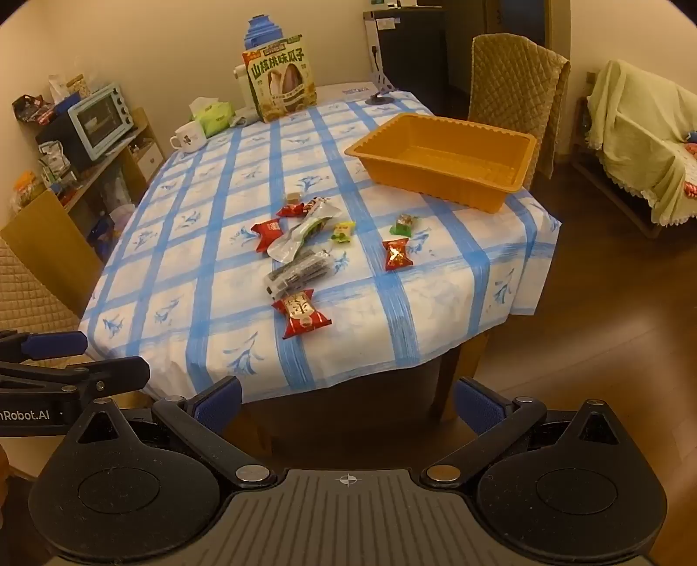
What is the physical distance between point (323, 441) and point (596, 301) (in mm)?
1265

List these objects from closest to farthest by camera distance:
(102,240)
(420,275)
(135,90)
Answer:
(420,275), (102,240), (135,90)

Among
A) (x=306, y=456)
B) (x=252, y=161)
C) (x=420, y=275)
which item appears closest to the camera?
(x=420, y=275)

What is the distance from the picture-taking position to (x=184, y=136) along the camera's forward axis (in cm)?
79.9

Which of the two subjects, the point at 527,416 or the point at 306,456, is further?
the point at 306,456

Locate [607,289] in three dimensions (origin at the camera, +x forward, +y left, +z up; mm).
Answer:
(1155, -1204, 55)

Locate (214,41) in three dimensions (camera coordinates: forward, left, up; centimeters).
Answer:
(110.9, 64.7, 126.3)

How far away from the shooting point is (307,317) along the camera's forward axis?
13.18 inches

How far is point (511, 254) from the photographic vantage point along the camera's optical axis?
39.8cm

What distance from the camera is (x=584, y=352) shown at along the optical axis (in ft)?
3.304

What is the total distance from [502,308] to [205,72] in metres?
1.688

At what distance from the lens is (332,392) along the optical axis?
3.576ft

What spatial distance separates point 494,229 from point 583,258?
4.246 feet

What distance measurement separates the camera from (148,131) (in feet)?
4.467

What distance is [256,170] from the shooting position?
0.645 meters

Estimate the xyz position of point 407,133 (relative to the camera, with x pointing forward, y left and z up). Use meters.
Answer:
(0.580, -0.119, 0.334)

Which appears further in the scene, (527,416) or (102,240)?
(102,240)

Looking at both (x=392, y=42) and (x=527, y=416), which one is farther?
(x=392, y=42)

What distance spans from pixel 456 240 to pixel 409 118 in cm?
32.1

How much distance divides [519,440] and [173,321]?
0.434 metres

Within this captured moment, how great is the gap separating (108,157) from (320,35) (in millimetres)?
1135

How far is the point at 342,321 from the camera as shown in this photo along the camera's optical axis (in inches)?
14.00

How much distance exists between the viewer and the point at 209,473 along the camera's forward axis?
54 mm
